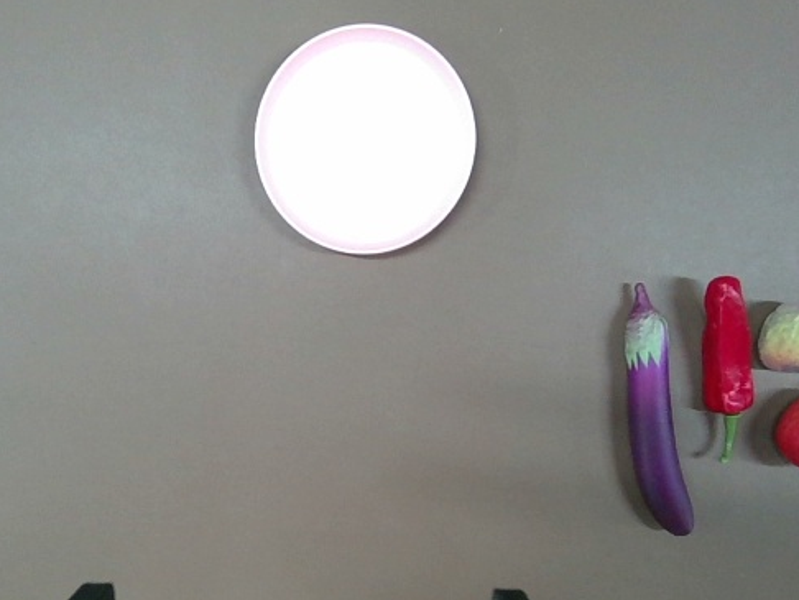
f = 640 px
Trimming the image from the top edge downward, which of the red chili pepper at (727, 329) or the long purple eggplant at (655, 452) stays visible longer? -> the long purple eggplant
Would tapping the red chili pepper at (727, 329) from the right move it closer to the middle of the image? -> yes
